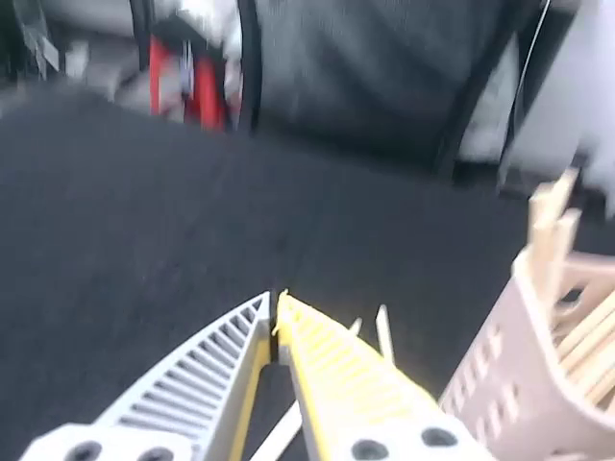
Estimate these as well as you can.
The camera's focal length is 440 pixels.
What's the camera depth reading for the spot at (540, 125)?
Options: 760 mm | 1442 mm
1442 mm
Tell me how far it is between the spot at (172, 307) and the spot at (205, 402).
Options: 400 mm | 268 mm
268 mm
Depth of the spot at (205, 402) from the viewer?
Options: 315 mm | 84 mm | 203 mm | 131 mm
84 mm
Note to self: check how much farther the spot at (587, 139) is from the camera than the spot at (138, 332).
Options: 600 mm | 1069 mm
1069 mm
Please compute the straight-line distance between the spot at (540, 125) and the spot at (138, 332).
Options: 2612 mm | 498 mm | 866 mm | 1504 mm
1504 mm
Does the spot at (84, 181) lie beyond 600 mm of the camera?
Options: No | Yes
No
